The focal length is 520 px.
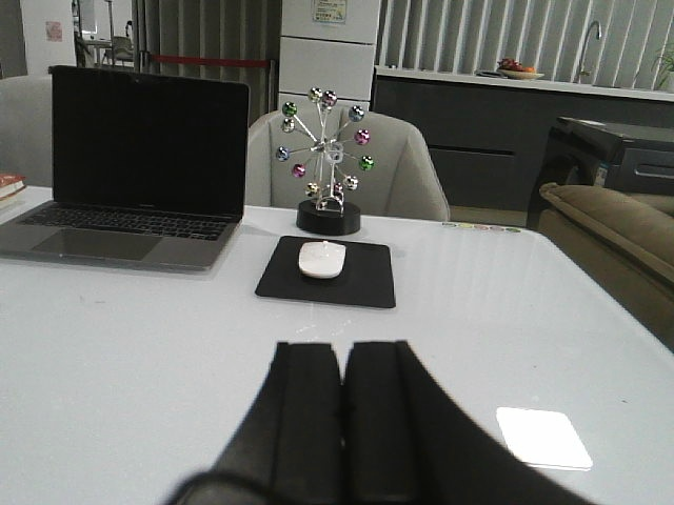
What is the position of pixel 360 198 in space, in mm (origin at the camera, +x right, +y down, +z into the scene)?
(54, -84, 1030)

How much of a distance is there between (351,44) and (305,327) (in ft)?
8.874

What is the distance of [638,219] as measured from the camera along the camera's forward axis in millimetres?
1245

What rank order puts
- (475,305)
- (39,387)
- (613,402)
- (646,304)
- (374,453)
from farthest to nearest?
(646,304), (475,305), (613,402), (39,387), (374,453)

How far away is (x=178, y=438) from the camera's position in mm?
371

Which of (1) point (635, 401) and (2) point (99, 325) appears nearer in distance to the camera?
(1) point (635, 401)

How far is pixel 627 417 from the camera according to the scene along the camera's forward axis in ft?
1.413

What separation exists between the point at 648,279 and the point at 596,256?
0.201 m

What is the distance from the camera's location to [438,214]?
92.8 cm

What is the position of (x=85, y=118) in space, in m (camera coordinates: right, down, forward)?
(-0.372, -0.183, 0.783)

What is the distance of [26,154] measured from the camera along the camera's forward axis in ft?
3.749

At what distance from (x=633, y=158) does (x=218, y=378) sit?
1.577 metres

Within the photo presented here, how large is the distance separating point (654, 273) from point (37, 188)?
1205 mm

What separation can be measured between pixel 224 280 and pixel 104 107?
36.4cm

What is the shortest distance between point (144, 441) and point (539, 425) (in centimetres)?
29.9

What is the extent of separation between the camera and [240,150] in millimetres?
788

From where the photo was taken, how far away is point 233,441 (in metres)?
0.083

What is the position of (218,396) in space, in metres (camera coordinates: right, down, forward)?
(-0.092, 0.125, 0.416)

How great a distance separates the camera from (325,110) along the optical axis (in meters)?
0.780

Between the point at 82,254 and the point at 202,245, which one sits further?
the point at 202,245

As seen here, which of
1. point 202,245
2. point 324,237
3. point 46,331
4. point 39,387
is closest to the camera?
point 39,387

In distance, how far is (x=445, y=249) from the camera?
770 mm
